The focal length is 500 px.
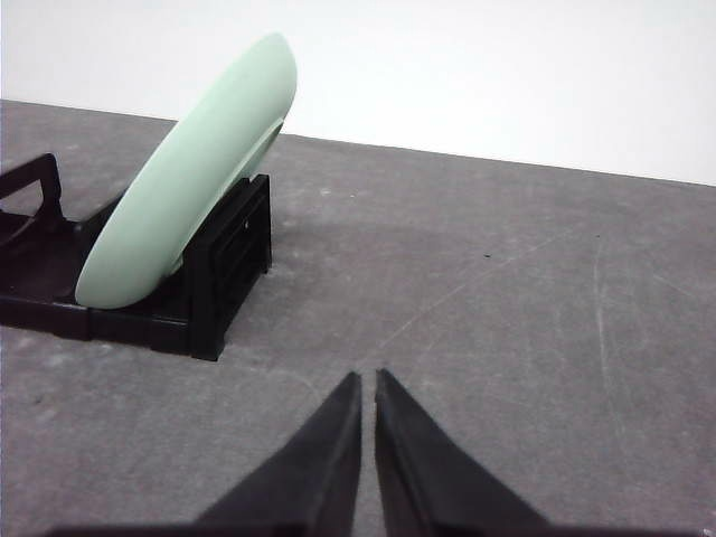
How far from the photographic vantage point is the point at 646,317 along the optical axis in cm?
38.5

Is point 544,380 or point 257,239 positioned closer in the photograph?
point 544,380

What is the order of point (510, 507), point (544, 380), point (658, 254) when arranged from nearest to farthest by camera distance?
point (510, 507), point (544, 380), point (658, 254)

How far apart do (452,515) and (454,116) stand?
65.5cm

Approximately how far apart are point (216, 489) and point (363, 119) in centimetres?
55.1

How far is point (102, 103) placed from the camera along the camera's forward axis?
725mm

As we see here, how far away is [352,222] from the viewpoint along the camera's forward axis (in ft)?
1.597

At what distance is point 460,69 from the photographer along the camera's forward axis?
2.109 ft

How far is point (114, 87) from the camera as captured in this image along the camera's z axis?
0.711 m

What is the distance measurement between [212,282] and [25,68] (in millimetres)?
653

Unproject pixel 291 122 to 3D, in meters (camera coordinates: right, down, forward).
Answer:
(-0.106, -0.201, 0.703)

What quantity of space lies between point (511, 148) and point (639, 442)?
0.480 metres

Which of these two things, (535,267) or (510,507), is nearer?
(510,507)

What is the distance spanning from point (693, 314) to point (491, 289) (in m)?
0.155

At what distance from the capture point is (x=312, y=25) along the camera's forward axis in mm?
639

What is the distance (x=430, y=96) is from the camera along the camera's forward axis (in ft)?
2.175

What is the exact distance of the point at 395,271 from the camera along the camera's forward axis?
0.414 metres

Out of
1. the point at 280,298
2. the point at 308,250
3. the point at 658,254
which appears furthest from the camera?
the point at 658,254

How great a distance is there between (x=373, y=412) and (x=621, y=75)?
55.7cm

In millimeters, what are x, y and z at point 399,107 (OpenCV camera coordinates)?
(43, -212, 675)

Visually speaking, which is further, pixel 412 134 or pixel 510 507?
pixel 412 134

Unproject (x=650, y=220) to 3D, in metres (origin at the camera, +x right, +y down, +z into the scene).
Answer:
(0.306, -0.050, 0.550)

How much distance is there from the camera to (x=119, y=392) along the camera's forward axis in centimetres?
27.8
